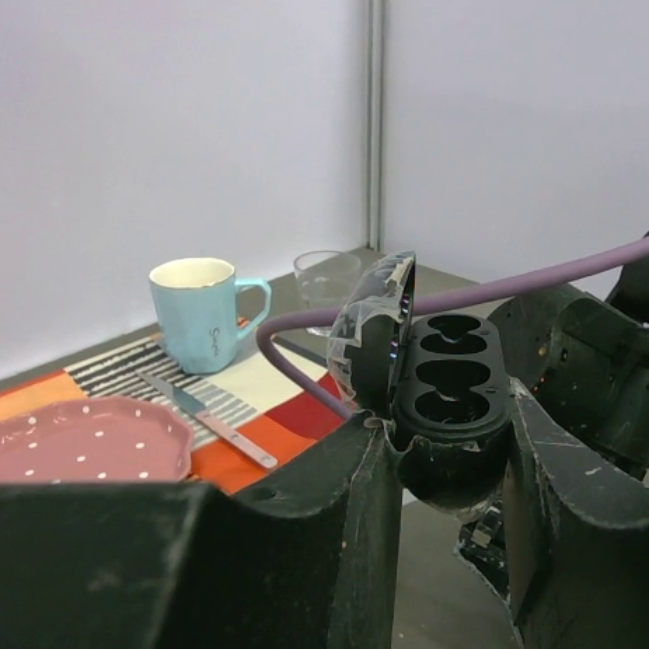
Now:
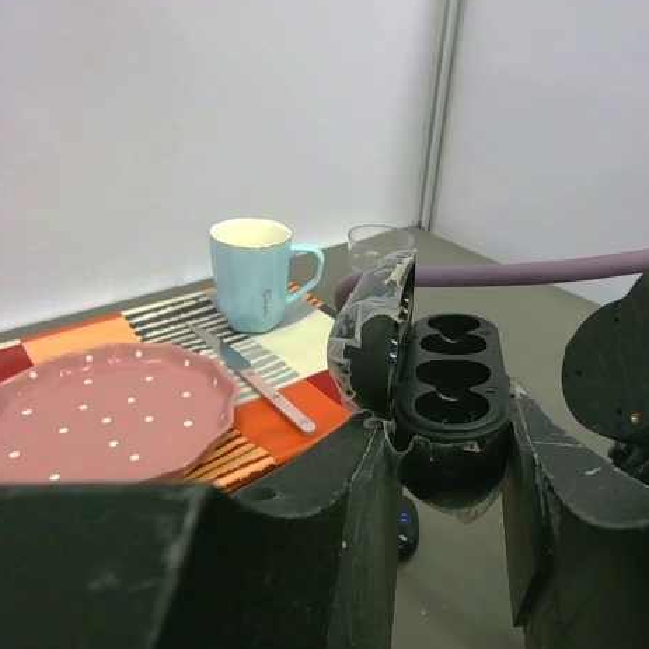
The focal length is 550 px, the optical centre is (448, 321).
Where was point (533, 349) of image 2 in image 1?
hidden
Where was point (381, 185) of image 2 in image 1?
[325, 210]
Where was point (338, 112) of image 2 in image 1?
[272, 142]
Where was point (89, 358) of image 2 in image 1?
[32, 420]
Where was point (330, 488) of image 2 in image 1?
on the gripper
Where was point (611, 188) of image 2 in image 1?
[550, 190]
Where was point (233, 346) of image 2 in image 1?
[186, 390]
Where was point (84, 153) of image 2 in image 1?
[8, 209]
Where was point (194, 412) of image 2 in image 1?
[149, 463]
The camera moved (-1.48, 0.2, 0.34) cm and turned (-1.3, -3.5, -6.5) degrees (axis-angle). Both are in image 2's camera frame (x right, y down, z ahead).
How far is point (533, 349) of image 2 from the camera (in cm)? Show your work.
In image 1: hidden, so can't triangulate
Depth by eye ≈ 68.0 cm
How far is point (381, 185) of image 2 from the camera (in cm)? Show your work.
In image 1: (325, 210)
Lens distortion: small
Without the rotation = (325, 210) rotated by (1.3, 3.5, 6.5) degrees = (373, 187)
Disparity in x = 373 - 381 = -8 px, too small to triangulate
Depth by eye ≈ 95.7 cm
